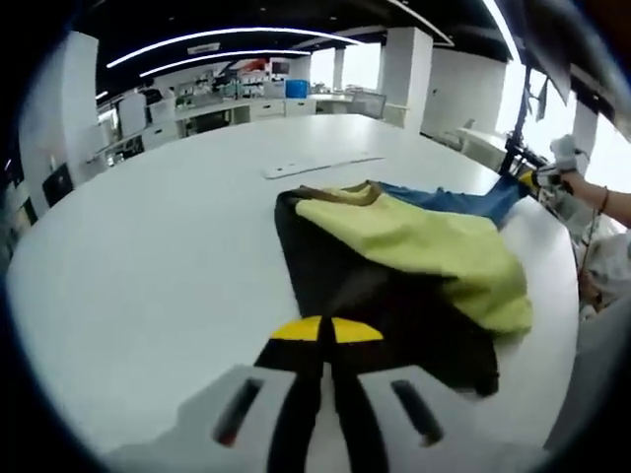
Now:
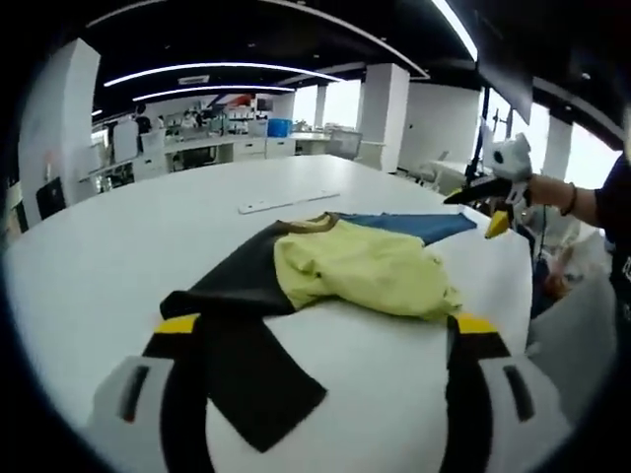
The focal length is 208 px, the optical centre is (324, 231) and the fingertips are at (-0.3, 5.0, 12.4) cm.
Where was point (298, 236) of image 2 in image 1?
[336, 208]
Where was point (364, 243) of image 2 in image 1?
[421, 225]
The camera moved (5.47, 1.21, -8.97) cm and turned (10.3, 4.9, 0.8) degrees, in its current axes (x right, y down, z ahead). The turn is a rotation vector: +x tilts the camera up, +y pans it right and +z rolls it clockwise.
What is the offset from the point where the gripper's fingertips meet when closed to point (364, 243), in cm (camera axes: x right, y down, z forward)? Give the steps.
Match in image 1: (421, 225)
Lens distortion: too large to triangulate
Depth by eye ~ 35.7 cm
Right of the camera ~ 7.0 cm
Down from the camera ~ 2.2 cm
Offset = (right, down, depth) - fingertips = (7.0, 2.2, 35.7) - (-0.3, 5.0, 12.4) = (7.3, -2.8, 23.3) cm
Between the fingers? no
